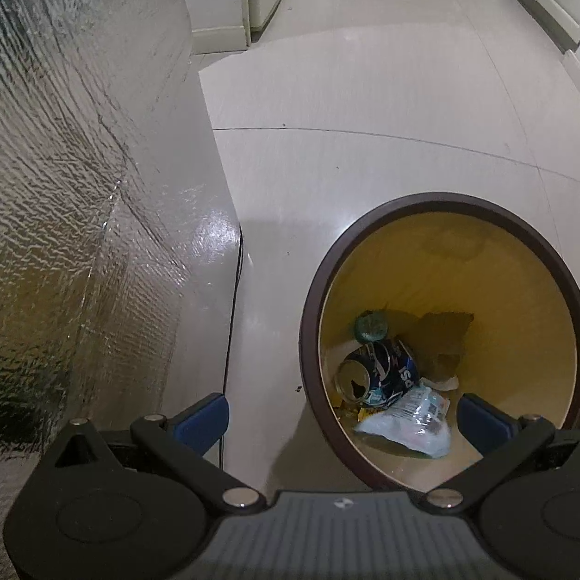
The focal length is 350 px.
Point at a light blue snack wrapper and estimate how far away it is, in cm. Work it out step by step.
Pixel: (408, 422)
Endpoints: (400, 444), (421, 384)
Span in the image = sqrt((421 - 400)^2 + (444 - 384)^2) = 64 px
Actual span: about 7.3 cm
Depth = focal length * actual span / span in the image = 350 * 7.3 / 64 = 39.9 cm
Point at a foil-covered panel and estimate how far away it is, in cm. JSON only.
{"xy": [66, 219], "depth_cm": 8.7}
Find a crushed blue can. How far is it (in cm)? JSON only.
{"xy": [381, 370], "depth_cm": 43.8}
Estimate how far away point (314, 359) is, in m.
0.213
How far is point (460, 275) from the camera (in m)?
0.354
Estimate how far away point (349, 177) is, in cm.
55.4
